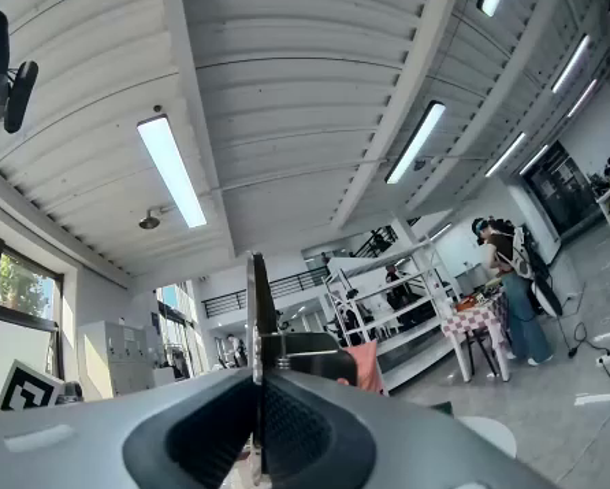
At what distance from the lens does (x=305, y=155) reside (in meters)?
2.212

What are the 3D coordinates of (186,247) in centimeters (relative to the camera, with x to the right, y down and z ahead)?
(-171.6, 1.5, 268.1)

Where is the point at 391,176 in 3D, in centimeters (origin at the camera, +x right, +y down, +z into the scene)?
(110.6, -85.7, 257.4)

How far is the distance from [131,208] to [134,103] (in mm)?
1133

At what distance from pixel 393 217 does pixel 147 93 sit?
4.400 meters

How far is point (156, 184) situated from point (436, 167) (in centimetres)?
431.3

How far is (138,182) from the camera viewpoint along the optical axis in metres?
1.485

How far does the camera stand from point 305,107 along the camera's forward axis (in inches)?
67.00

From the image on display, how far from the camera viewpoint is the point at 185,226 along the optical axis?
230.1 cm

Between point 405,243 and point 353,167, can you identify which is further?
point 405,243

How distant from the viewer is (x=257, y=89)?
54.46 inches

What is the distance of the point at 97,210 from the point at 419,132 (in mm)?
3400

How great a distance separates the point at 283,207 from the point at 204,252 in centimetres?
146.6

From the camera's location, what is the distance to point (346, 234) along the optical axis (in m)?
3.938

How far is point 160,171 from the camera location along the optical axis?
1203 mm

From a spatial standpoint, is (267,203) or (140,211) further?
(267,203)

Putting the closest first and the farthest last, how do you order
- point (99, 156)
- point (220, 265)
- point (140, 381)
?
point (99, 156), point (140, 381), point (220, 265)

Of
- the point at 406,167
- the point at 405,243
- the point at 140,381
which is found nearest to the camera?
the point at 140,381

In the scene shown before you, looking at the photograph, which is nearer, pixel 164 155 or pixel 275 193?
pixel 164 155

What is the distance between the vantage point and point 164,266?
110.77 inches

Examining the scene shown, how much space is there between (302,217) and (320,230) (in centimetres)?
57.2

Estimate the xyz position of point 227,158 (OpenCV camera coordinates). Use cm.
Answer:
(-69.8, -83.6, 179.9)

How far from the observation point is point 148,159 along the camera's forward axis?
1370 millimetres
